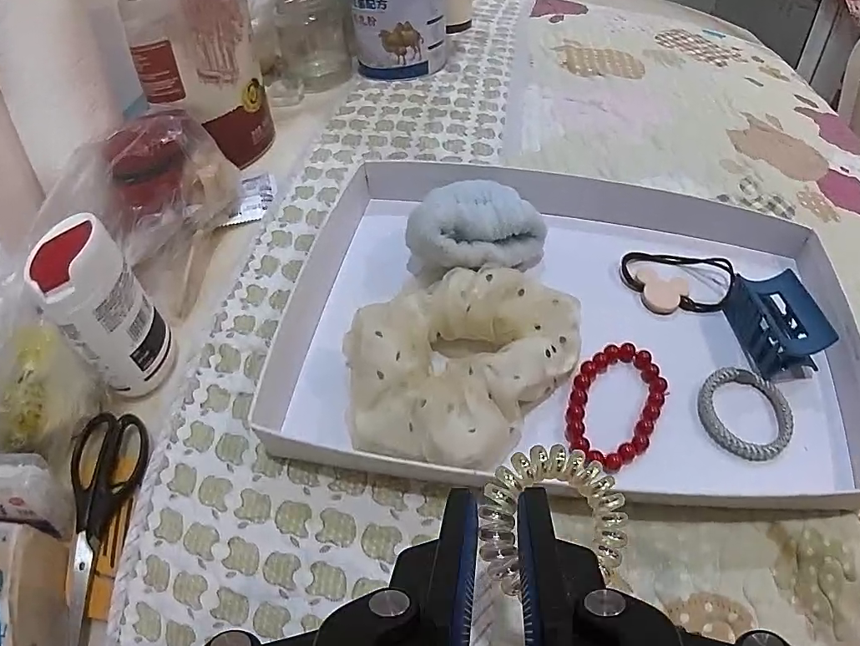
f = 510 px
Measured horizontally, which side edge of the photo is a shorter distance from the white tray located at (598,219): left or right?
right

Poking the white bottle located at (83,283) so it drifts away from the cream scrunchie located at (417,404): right or left side, as the camera sees it?
right

With x set to the cream scrunchie located at (417,404)'s center column, would img[:, :x] contain the white bottle located at (83,283)'s center?
yes

If a depth image from this camera shows near things brighter, would the fluffy pale blue scrunchie located at (467,223) appear brighter than the white bottle located at (83,283)?
no

